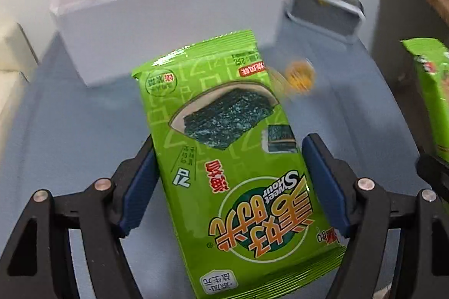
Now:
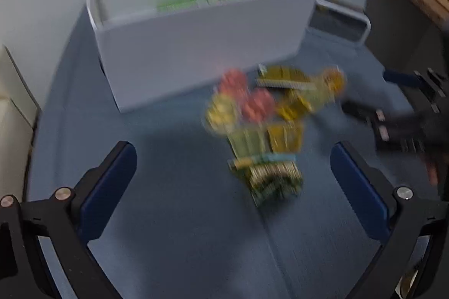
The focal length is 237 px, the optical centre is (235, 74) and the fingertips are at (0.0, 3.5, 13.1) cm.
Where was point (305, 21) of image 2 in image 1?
[278, 8]
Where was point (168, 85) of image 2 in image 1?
[129, 64]
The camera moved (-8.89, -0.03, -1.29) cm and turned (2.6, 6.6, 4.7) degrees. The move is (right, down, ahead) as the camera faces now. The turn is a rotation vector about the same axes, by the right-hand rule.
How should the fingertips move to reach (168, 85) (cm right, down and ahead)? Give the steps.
Match in image 1: (129, 64)
Lens distortion: too large to triangulate
Depth ≈ 27.6 cm
Right of the camera ≈ -8.0 cm
Down from the camera ≈ 1.3 cm
Offset = (right, down, depth) − fingertips = (-8.0, 1.3, 27.6) − (0.0, 3.5, 13.1) = (-8.0, -2.2, 14.5) cm
Would the fingertips close on that exact spot? no
